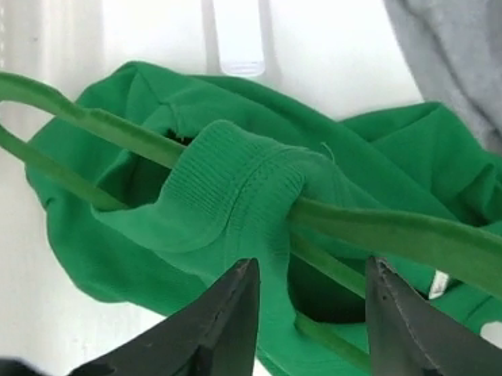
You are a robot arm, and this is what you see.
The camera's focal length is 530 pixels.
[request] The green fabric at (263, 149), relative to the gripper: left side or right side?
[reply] Confirmed: left.
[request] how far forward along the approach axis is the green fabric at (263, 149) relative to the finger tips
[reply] 4.4 centimetres or so.
